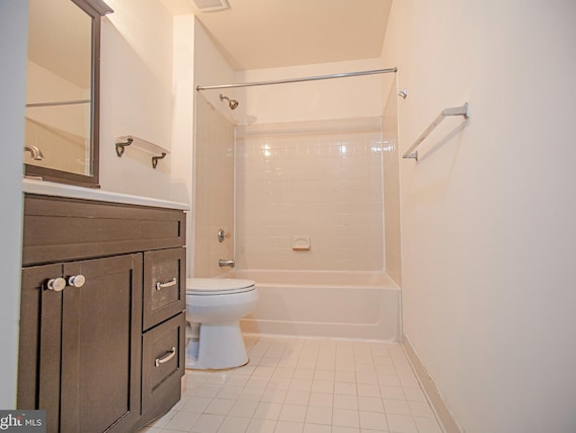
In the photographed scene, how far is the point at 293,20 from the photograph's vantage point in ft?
7.03

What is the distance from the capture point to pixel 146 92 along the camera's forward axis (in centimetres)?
185

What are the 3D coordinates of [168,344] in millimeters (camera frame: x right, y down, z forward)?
(-489, 525, 1196)

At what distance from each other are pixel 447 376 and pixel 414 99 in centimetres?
134

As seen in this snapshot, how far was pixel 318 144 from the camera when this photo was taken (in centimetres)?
280

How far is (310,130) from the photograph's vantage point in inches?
111

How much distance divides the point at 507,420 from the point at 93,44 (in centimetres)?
215

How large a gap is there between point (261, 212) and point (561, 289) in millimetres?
2507

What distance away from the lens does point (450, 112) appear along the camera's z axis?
89 cm

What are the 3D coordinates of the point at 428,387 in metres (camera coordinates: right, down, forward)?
(0.64, 0.77, 1.26)

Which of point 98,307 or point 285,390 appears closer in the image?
point 98,307

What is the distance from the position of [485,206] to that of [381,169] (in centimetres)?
199

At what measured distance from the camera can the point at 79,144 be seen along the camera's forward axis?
1380mm

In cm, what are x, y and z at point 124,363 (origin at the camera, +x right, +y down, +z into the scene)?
(-54, 48, 96)

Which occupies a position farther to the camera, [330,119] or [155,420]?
[330,119]

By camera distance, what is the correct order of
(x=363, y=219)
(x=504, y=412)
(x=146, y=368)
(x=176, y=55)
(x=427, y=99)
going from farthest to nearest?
(x=363, y=219)
(x=176, y=55)
(x=427, y=99)
(x=146, y=368)
(x=504, y=412)

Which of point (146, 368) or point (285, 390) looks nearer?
point (146, 368)

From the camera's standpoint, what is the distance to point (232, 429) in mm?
1117

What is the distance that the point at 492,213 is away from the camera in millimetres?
736

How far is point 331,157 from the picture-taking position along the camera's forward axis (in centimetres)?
278

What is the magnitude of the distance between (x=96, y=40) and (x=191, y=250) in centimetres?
129

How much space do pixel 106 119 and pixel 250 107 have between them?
159 centimetres

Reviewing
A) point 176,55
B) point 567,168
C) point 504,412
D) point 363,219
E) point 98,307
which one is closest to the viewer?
point 567,168
